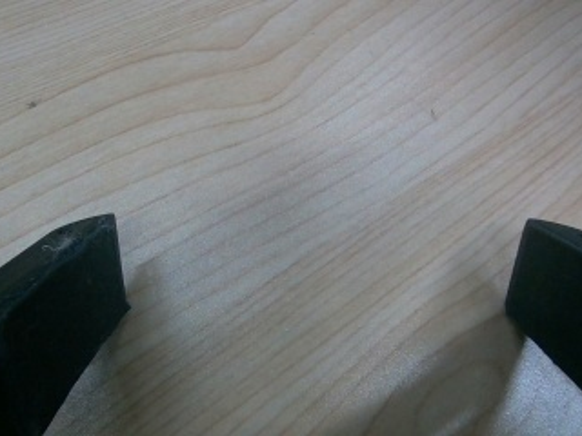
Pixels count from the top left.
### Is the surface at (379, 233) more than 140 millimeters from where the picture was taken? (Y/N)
N

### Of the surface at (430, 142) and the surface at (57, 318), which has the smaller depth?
The surface at (57, 318)

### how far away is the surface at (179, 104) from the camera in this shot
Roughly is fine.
Approximately 121 millimeters

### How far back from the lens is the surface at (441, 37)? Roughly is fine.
Approximately 137 millimeters

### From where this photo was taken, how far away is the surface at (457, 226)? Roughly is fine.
Approximately 107 millimeters

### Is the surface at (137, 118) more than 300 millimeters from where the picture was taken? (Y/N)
N

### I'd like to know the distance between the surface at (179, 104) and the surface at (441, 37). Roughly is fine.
Approximately 92 millimeters

